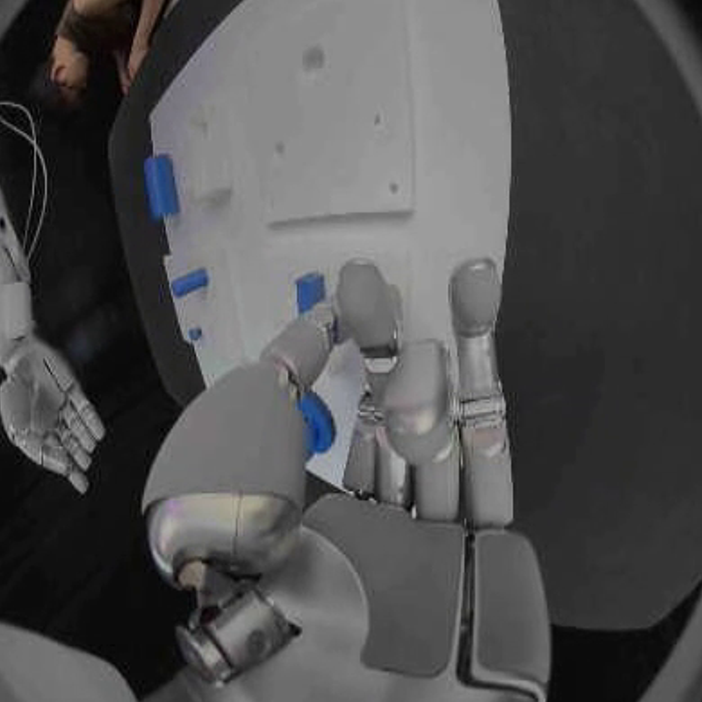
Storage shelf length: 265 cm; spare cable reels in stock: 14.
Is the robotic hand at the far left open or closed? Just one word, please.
Open

Please report the distance between the lens and pixel (251, 332).
23.0 cm.

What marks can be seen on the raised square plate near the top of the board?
A few small round holes

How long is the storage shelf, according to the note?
The storage shelf is 265 cm long.

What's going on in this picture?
A grey robotic hand reaches over a white board with several blue pieces on a dark table, while another robotic hand hangs off to the left.

Find the distance between pixel (173, 260) and pixel (382, 249).
28.0 cm.

